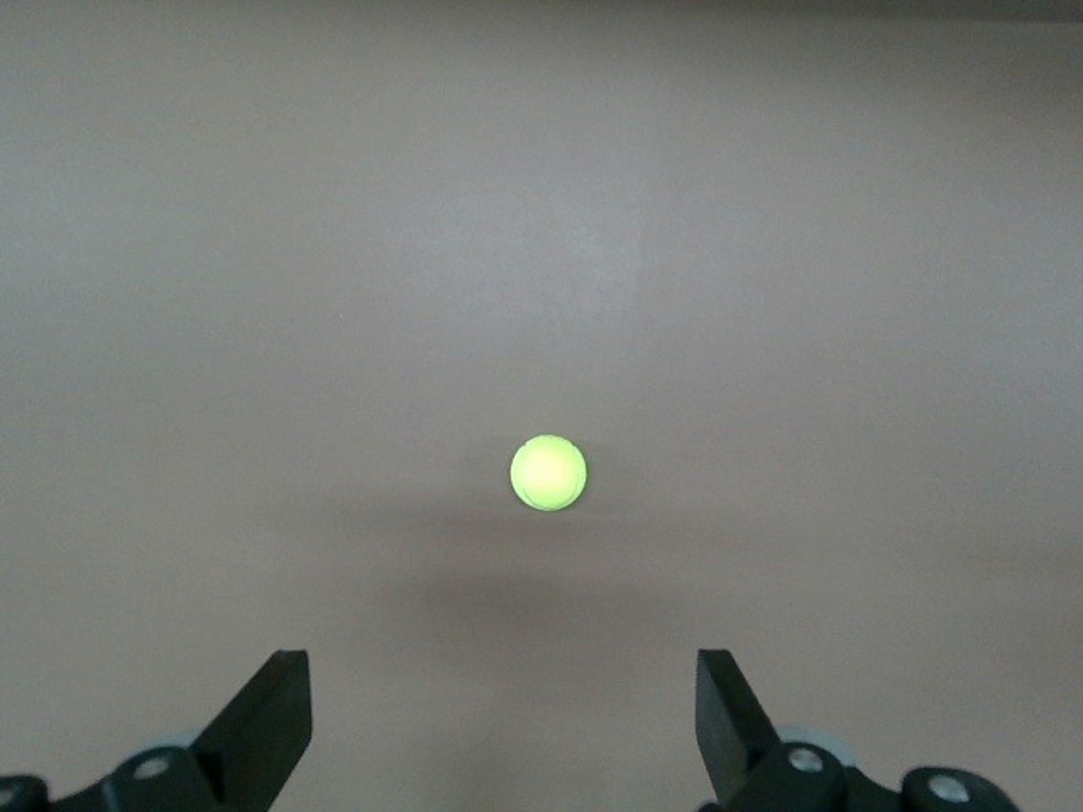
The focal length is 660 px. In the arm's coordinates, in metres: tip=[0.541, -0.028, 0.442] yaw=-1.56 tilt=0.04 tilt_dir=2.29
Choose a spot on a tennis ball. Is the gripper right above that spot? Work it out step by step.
Tennis ball: pixel (547, 466)
Where the gripper would land: (550, 426)
Offset right in the picture ~ -0.002 m
Offset up in the picture ~ -0.027 m
Picture right, in the arm's axes = (cos(yaw), sin(yaw)) = (cos(-1.56), sin(-1.56)) = (0.011, -1.000)
Picture up, in the arm's axes = (-sin(yaw), cos(yaw)) = (1.000, 0.011)
Move = offset right * picture right + offset up * picture up = -0.002 * (0.011, -1.000) + (-0.027) * (1.000, 0.011) = (-0.027, 0.002) m
Target = tip + move = (0.541, -0.028) + (-0.027, 0.002) = (0.514, -0.026) m
Distance to move = sqrt((-0.027)**2 + 0.002**2) = 0.027 m
Lined up (within 0.02 m)? 0.027 >= 0.02, so no
